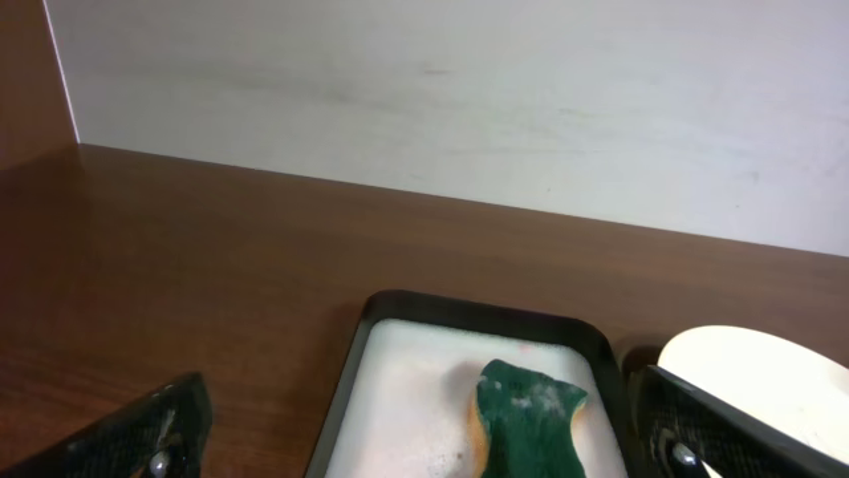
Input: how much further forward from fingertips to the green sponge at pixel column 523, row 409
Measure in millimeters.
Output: Around 119mm
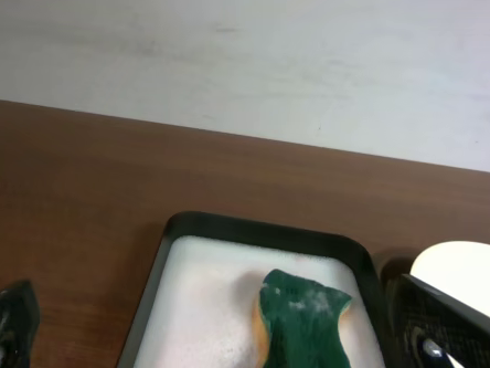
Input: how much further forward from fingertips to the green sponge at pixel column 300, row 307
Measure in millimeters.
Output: Around 122mm
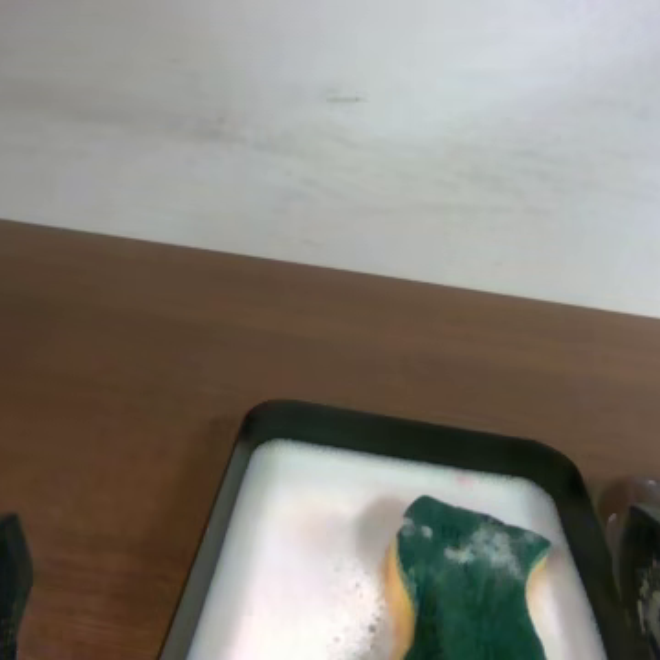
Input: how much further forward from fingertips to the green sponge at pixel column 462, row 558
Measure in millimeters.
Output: Around 125mm
